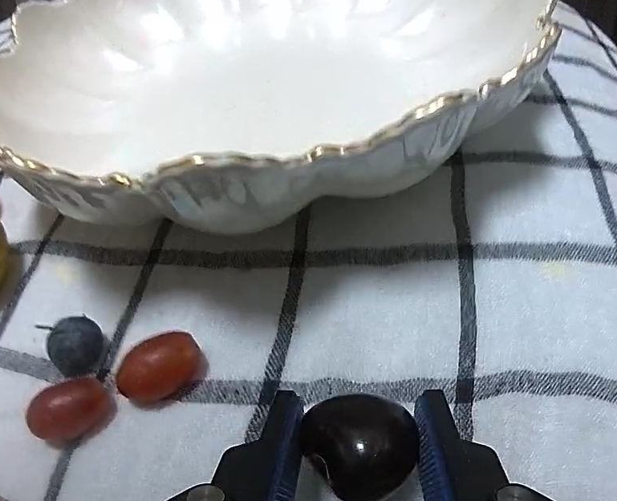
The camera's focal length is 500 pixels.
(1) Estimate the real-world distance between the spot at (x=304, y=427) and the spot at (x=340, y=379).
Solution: about 0.03m
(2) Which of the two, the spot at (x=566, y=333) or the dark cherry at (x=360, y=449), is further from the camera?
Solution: the spot at (x=566, y=333)
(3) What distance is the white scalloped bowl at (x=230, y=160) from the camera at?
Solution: about 0.12m
